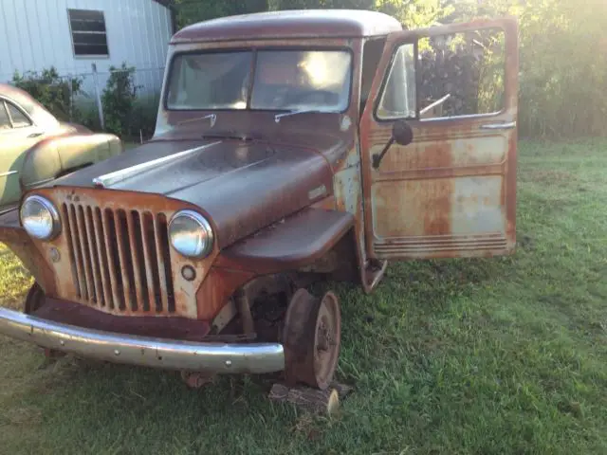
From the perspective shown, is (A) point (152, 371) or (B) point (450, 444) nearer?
(B) point (450, 444)

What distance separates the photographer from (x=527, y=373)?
3.42 meters

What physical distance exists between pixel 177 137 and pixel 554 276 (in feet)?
10.3

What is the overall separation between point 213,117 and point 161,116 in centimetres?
50

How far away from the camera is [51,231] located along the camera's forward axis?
9.64ft

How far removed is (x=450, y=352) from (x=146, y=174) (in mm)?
2134

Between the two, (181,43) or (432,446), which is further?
(181,43)

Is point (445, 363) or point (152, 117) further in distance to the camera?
point (152, 117)

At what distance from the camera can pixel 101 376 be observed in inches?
143

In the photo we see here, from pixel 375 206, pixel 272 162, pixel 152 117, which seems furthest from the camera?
pixel 152 117

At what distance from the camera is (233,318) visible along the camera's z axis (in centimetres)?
311

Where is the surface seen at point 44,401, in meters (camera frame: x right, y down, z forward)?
(-1.49, 1.00, 3.39)

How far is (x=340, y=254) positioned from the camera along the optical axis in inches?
144

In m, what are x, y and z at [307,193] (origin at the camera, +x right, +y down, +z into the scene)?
(0.02, -0.19, 3.28)

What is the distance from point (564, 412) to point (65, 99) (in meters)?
10.9

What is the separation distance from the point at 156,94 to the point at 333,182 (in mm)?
11754

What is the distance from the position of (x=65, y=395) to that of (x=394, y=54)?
9.58 ft

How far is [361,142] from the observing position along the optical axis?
3.88 meters

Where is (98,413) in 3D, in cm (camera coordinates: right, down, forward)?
(-113, 103, 325)

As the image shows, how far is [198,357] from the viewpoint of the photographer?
2531mm

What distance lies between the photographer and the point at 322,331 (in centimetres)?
330

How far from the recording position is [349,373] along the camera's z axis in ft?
11.5

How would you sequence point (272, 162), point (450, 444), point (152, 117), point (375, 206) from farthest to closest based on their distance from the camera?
point (152, 117) > point (375, 206) > point (272, 162) > point (450, 444)
